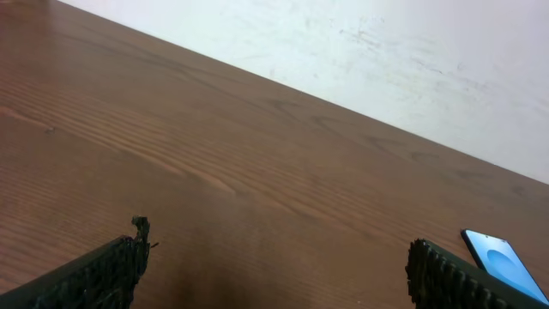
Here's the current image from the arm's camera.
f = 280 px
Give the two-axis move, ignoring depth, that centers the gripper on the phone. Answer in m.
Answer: 0.287 m to the right; 0.207 m down.
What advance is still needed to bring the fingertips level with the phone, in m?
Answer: About 0.196 m.
